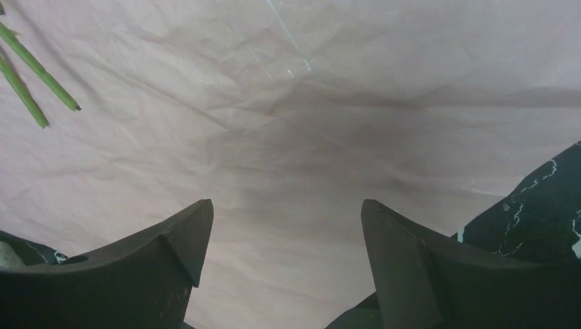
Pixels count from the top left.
How far are you from the paper seen at (289,107)? Measure from the fingertips. I need it in millimeters. 48 mm
